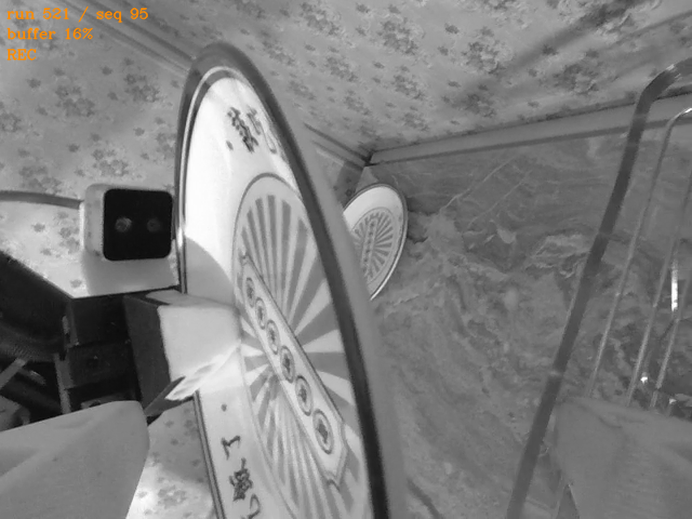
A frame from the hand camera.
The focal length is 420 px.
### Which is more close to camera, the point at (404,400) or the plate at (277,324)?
That would be the plate at (277,324).

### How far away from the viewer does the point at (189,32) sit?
0.559 m.

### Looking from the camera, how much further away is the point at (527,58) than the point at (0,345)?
0.135 m more distance.

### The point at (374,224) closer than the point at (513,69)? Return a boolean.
False

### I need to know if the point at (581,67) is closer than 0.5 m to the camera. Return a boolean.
True

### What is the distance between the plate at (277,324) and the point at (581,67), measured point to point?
About 0.372 m, straight-line.

